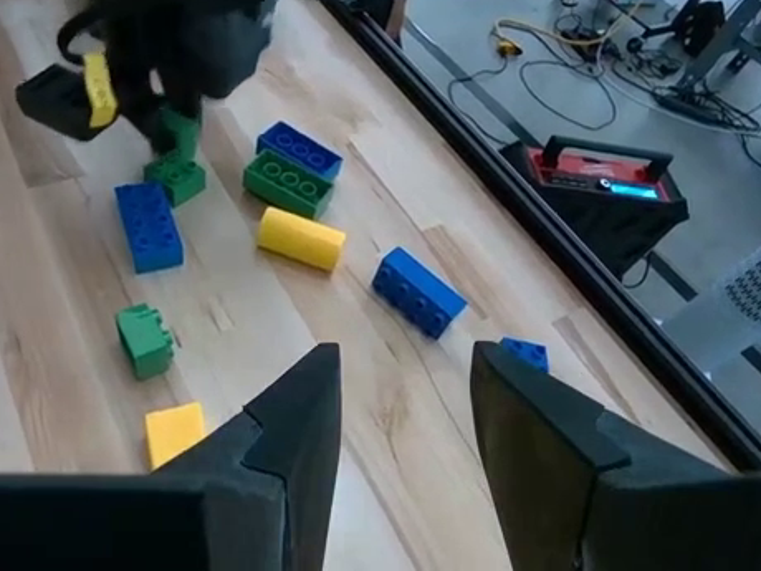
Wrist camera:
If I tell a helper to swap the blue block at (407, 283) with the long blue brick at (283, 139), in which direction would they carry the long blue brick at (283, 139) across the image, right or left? Right
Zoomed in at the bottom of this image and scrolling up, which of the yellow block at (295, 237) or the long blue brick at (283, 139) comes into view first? The yellow block
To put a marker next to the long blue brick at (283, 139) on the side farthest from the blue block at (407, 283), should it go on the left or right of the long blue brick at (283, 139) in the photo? Left
